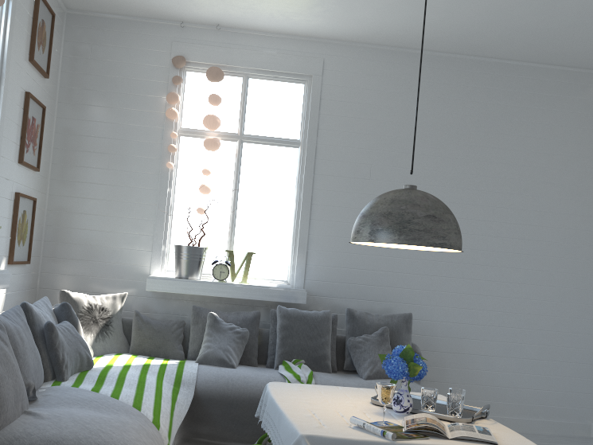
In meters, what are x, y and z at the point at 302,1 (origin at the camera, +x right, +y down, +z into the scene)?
(0.05, -1.88, 6.06)

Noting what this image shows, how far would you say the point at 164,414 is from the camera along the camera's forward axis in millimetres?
4350

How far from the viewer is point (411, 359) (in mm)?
3676

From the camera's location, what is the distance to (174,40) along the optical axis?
6835 mm

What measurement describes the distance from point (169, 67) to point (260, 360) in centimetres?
292

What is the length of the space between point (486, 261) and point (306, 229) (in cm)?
183

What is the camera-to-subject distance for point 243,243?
688 cm

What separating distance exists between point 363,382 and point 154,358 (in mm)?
1790

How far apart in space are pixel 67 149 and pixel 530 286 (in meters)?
4.74

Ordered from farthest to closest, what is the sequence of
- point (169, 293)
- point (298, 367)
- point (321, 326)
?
point (169, 293) → point (321, 326) → point (298, 367)

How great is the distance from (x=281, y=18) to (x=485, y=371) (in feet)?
12.9

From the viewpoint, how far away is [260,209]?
22.7 ft

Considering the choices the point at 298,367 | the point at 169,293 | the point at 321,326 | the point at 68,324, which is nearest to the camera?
the point at 68,324

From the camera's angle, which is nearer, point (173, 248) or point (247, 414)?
point (247, 414)

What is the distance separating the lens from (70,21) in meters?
6.73

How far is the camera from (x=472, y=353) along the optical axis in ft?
23.0

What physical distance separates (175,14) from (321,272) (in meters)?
2.81

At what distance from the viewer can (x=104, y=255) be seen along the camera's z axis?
665cm

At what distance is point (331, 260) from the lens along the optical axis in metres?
6.90

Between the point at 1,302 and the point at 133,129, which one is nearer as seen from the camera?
the point at 1,302

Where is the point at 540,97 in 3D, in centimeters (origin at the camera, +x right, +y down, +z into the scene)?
(246, -126, 724)

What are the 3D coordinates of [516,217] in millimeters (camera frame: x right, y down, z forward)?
(2204, -46, 7145)
